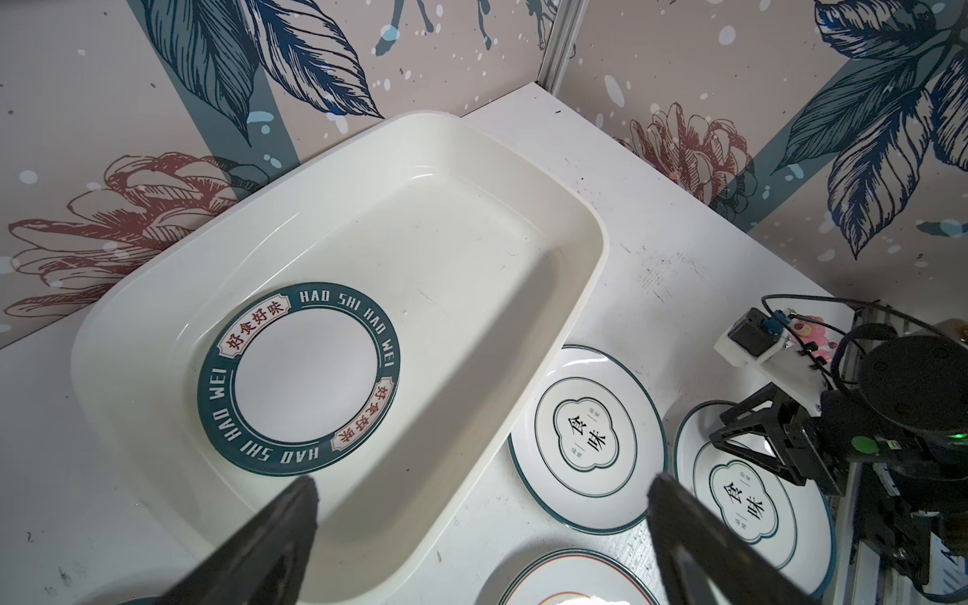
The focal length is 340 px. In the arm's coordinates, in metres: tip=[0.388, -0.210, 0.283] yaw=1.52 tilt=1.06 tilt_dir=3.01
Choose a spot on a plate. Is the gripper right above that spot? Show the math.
Plate: pixel (586, 442)
Spot straight below the gripper: (440, 521)
Error right in the picture ≈ 0.162 m
Error up in the picture ≈ 0.072 m
Picture right, in the arm's axes = (cos(yaw), sin(yaw)) = (cos(1.52), sin(1.52)) = (0.051, 0.999)
Picture up, in the arm's axes = (-sin(yaw), cos(yaw)) = (-0.999, 0.051)
Move = error right * picture right + error up * picture up = 0.162 * (0.051, 0.999) + 0.072 * (-0.999, 0.051) = (-0.064, 0.166) m
New position = tip + move = (0.388, -0.210) + (-0.064, 0.166) = (0.324, -0.044) m
Length of the move = sqrt((-0.064)^2 + 0.166^2) = 0.178 m
Lined up (within 0.02 m)? 0.178 >= 0.02, so no
